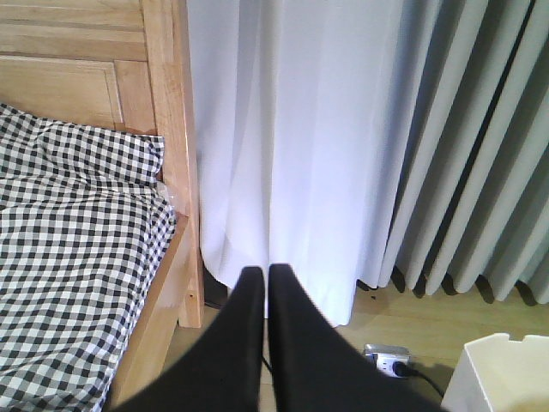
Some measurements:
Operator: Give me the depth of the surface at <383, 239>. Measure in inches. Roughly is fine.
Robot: Roughly 48 in from the viewpoint.
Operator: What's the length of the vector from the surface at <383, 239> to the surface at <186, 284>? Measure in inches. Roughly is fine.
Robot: I'd say 22 in.
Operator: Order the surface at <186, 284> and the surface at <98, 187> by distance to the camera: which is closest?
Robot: That's the surface at <98, 187>.
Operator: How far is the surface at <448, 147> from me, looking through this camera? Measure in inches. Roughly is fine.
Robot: Close to 43 in.
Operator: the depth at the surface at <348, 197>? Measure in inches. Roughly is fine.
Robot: It's 39 in away.
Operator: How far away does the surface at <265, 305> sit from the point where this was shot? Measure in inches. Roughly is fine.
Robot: It's 4 in away.
